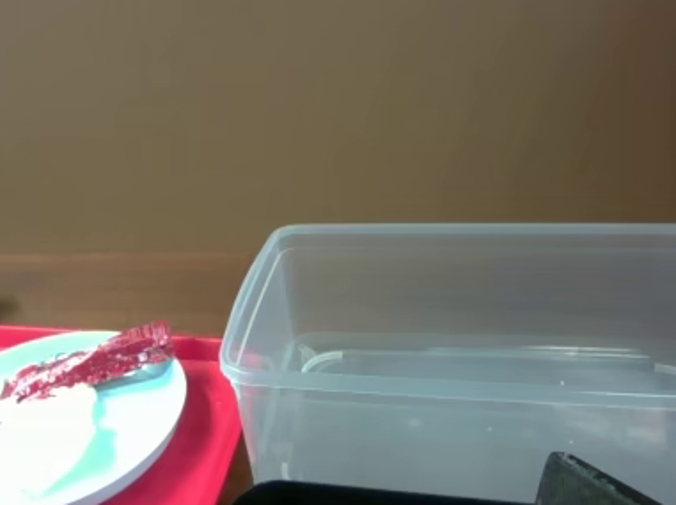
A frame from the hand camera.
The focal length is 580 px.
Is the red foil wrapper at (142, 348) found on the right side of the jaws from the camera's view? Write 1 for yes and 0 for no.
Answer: 0
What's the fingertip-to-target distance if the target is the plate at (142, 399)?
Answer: Close to 32.1 cm.
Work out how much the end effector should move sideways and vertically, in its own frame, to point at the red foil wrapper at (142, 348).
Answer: It's 8.7 cm left and 15.3 cm down in the gripper's frame.
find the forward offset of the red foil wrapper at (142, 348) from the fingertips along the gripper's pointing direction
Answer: About 28.1 cm, forward only.
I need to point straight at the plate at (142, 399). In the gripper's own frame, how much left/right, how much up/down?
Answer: The in-plane displacement from the gripper axis to the plate at (142, 399) amounts to 8.3 cm left and 17.8 cm down.
